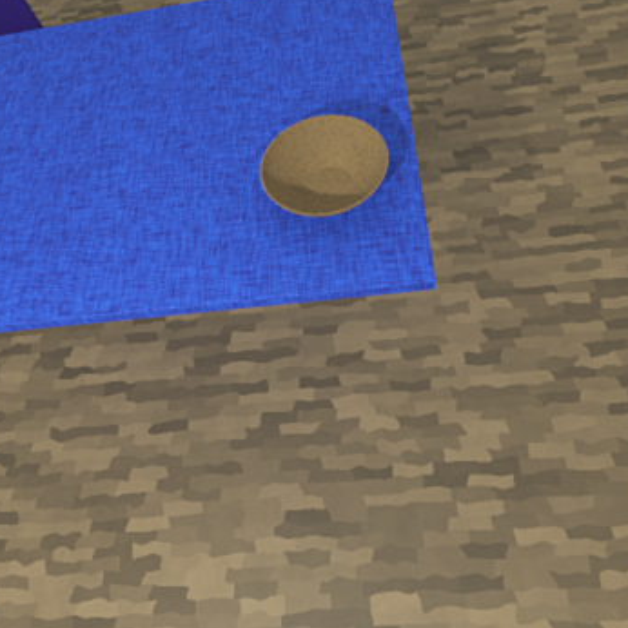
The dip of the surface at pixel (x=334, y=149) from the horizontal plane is 40 degrees.
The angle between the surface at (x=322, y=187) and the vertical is 90 degrees.
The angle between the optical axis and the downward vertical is 28 degrees.
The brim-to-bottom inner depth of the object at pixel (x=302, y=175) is 6.8 cm.
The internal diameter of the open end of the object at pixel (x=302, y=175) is 22.5 cm.
